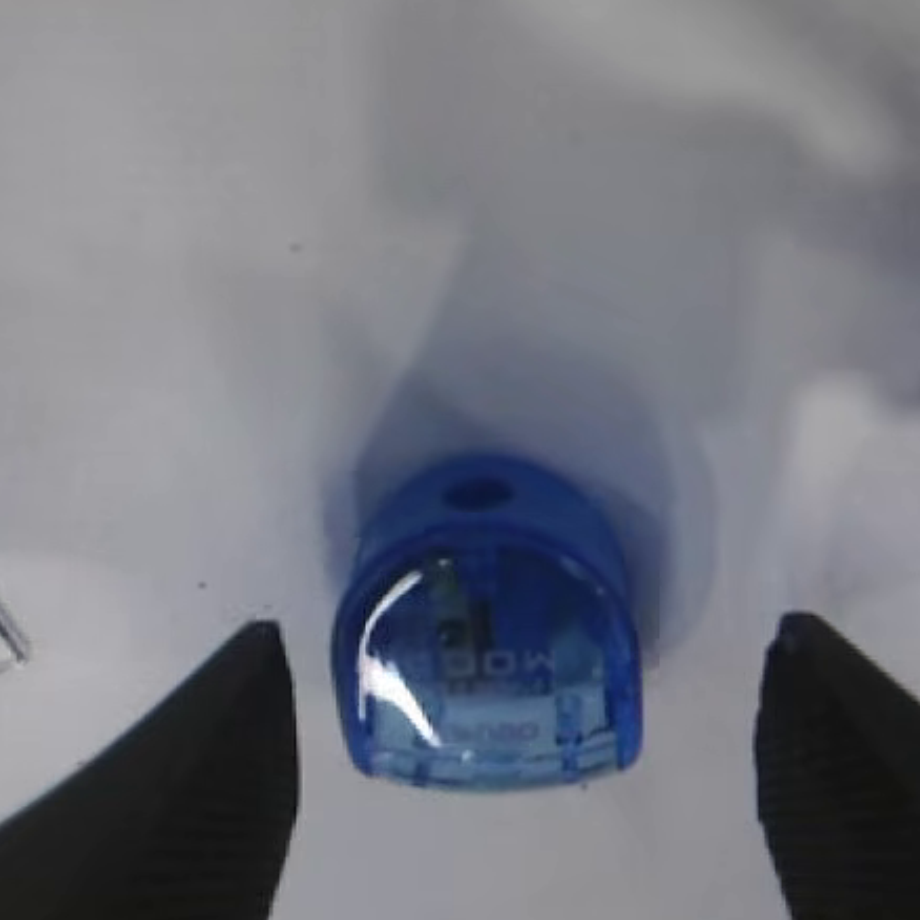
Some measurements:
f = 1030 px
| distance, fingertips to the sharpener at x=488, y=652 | 0.5 cm. |
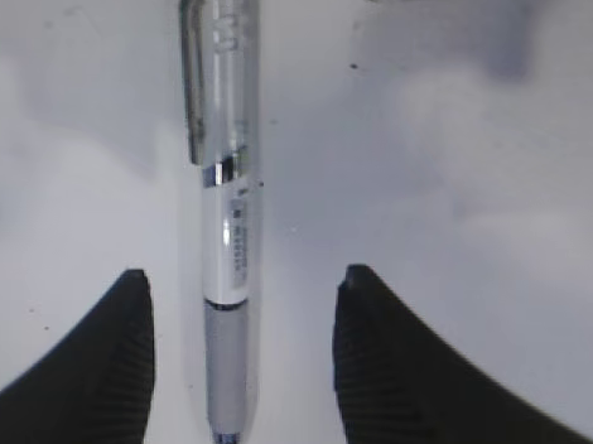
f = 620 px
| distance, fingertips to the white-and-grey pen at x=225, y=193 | 3.3 cm. |
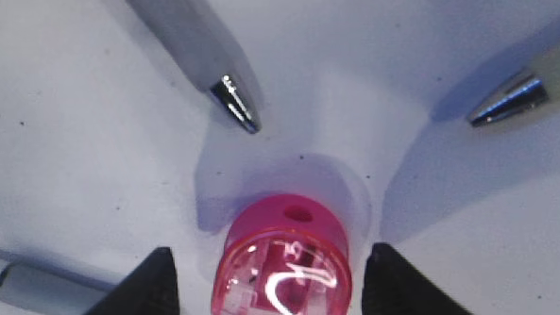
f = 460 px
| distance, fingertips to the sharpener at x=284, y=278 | 0.7 cm. |
